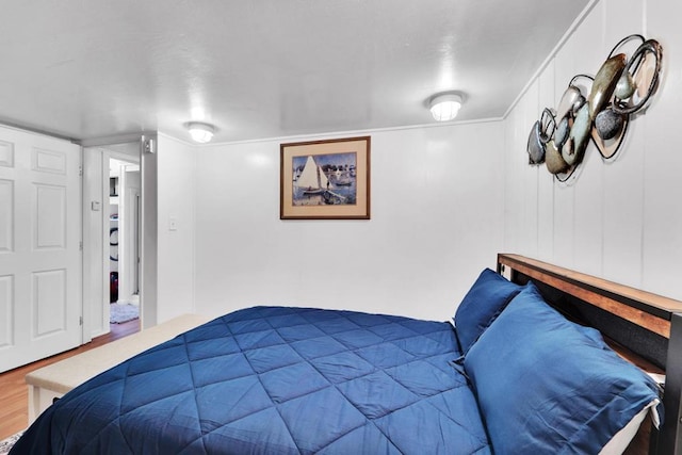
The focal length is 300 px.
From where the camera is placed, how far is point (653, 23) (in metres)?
0.89

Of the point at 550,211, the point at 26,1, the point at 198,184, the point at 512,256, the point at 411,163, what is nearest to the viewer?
the point at 26,1

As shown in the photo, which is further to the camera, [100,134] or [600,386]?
[100,134]

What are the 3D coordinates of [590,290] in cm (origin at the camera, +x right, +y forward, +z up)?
(86, 104, -22)

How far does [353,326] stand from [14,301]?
300 centimetres

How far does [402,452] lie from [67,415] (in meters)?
1.14

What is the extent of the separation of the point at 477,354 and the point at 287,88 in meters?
1.87

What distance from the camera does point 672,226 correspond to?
821 mm

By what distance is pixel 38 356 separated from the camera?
2781 millimetres

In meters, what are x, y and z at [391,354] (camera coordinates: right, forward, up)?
(0.24, 1.42, -0.60)

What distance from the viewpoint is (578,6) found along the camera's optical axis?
1242 millimetres

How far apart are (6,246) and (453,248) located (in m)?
3.82

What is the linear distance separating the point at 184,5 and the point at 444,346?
1.93 meters

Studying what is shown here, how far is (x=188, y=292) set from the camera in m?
3.28

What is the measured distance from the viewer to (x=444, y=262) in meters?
2.67

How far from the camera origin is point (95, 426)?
1.00 m

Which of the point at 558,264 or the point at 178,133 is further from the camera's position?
the point at 178,133

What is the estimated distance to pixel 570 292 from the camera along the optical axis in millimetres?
1180

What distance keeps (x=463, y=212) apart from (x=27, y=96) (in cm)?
335

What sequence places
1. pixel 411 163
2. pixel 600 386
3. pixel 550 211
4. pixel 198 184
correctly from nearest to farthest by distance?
pixel 600 386
pixel 550 211
pixel 411 163
pixel 198 184

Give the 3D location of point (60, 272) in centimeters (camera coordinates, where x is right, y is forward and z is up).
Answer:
(-274, 294, -44)

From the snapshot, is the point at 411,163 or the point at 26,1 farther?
the point at 411,163

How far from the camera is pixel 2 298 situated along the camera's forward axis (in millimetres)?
2535
